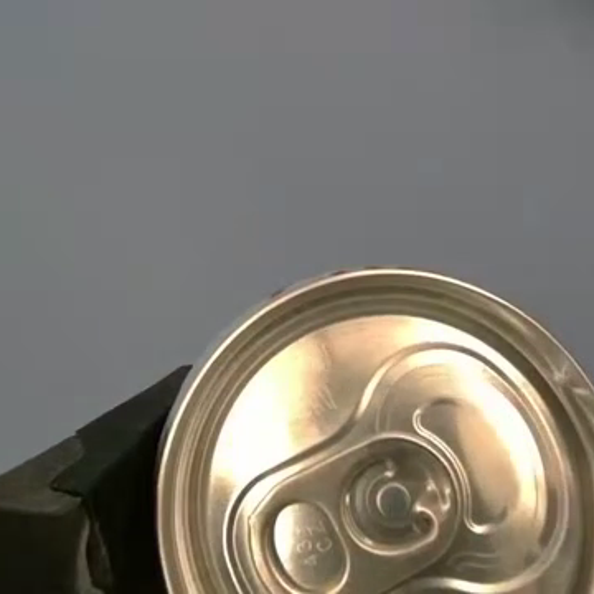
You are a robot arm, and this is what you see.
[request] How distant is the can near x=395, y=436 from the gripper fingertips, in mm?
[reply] 32 mm away.
